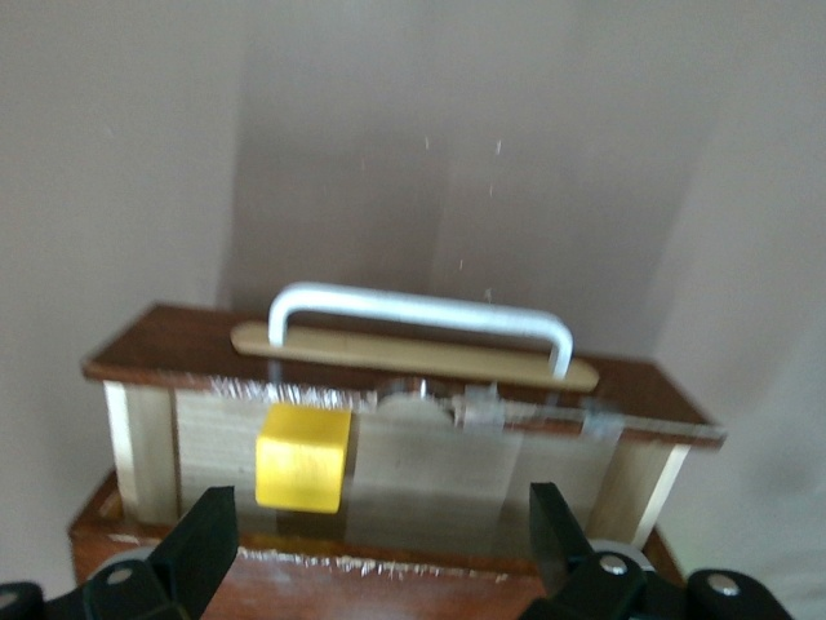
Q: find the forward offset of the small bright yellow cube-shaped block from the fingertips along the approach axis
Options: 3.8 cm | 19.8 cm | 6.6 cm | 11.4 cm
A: 11.4 cm
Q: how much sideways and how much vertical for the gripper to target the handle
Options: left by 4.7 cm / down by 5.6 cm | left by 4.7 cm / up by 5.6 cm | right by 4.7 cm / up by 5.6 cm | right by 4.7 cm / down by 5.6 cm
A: left by 4.7 cm / up by 5.6 cm
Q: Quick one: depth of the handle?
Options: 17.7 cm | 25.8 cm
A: 25.8 cm
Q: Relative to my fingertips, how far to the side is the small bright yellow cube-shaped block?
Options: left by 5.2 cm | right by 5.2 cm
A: left by 5.2 cm
